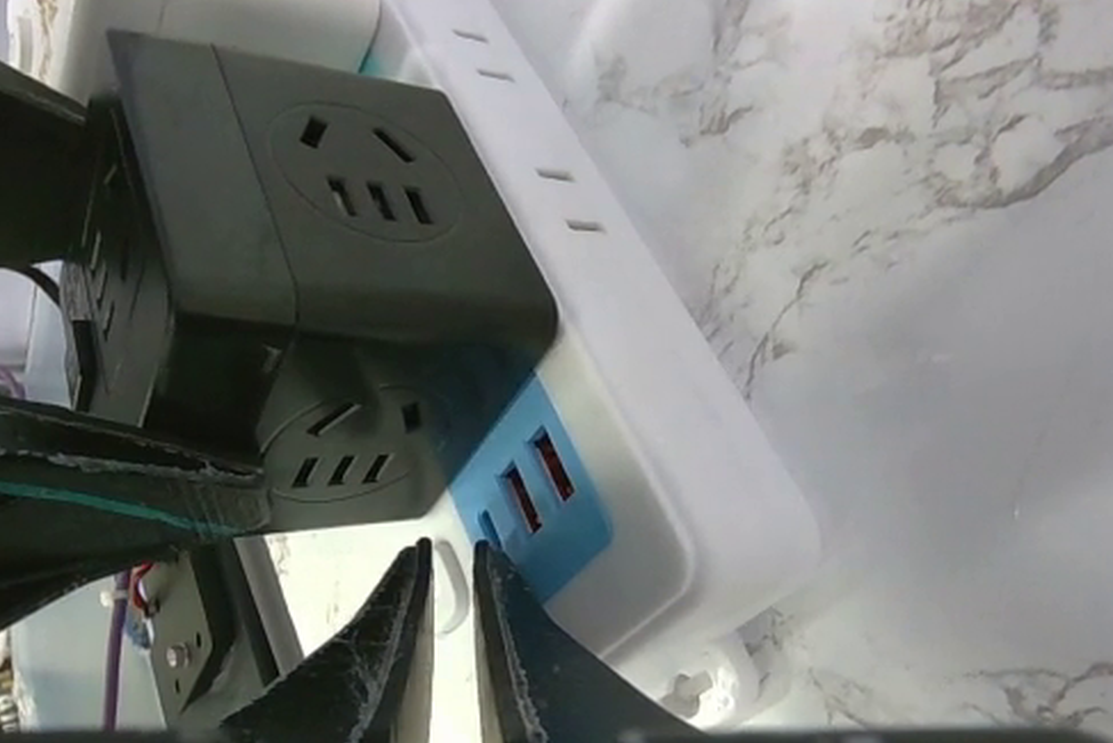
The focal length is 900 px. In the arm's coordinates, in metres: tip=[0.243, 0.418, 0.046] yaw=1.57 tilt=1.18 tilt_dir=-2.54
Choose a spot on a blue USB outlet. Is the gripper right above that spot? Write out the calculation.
Blue USB outlet: at (524, 497)
Where the gripper would land: (455, 568)
Error right in the image ≈ 0.009 m
Error up in the image ≈ 0.011 m
Image right, in the arm's axes = (cos(yaw), sin(yaw)) = (cos(1.57), sin(1.57)) = (0.001, 1.000)
Image up, in the arm's axes = (-sin(yaw), cos(yaw)) = (-1.000, 0.001)
Move = error right × image right + error up × image up = 0.009 × (0.001, 1.000) + 0.011 × (-1.000, 0.001) = (-0.011, 0.009) m
New position = tip + move = (0.243, 0.418) + (-0.011, 0.009) = (0.232, 0.427) m
Length of the move = √((-0.011)² + 0.009²) = 0.014 m
Lined up (within 0.02 m)? 0.014 < 0.02, so yes
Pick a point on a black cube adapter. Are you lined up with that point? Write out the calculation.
Black cube adapter: at (305, 291)
Where the gripper would land: (455, 568)
Error right in the image ≈ 0.018 m (measured parallel to the ground, though from here the point appears left of the landing spot)
Error up in the image ≈ 0.040 m
Image right, in the arm's axes = (cos(yaw), sin(yaw)) = (cos(1.57), sin(1.57)) = (0.001, 1.000)
Image up, in the arm's axes = (-sin(yaw), cos(yaw)) = (-1.000, 0.001)
Move = error right × image right + error up × image up = 0.018 × (0.001, 1.000) + 0.040 × (-1.000, 0.001) = (-0.040, 0.018) m
New position = tip + move = (0.243, 0.418) + (-0.040, 0.018) = (0.203, 0.436) m
Length of the move = √((-0.040)² + 0.018²) = 0.044 m
Lined up (within 0.02 m)? 0.044 ≥ 0.02, so no
